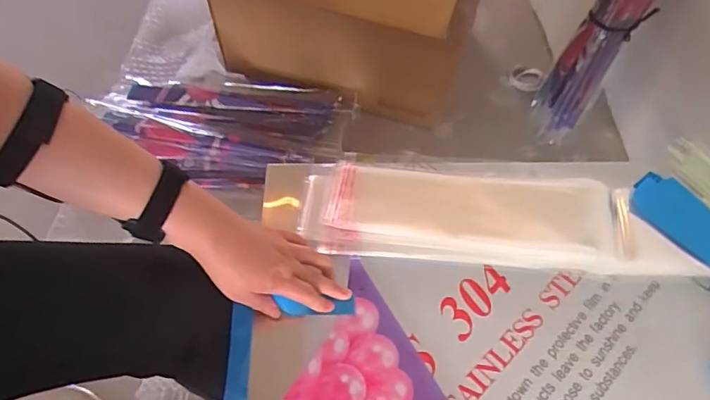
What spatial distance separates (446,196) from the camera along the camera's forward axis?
0.584 meters

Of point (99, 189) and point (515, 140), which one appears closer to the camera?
point (99, 189)

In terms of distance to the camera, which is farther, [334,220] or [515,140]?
[515,140]

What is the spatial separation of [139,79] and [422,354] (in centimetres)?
104.8

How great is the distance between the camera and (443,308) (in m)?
0.547

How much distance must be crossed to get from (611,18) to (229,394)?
3.254 feet

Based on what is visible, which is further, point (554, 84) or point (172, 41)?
point (172, 41)

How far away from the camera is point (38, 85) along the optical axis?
1.289ft

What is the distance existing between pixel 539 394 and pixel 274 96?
932 millimetres

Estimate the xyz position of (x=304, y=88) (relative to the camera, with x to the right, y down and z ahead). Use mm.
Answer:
(-125, -277, 1244)

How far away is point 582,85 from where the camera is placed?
3.548ft

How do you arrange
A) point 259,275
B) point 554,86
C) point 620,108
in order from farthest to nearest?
point 620,108 > point 554,86 > point 259,275

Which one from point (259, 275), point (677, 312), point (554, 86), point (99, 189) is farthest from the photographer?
point (554, 86)

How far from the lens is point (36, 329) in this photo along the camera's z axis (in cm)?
52.0

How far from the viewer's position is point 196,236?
456 millimetres

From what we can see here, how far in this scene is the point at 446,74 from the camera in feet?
3.505

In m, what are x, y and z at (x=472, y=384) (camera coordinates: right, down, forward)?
(0.118, 0.185, 0.504)

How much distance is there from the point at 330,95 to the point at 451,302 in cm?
78.6

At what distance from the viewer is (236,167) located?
1.149 m

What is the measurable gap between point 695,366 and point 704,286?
94 millimetres

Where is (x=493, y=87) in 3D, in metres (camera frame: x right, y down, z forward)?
(0.369, -0.300, 1.337)

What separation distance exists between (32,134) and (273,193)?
0.317 m

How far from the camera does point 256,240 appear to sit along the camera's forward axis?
19.56 inches
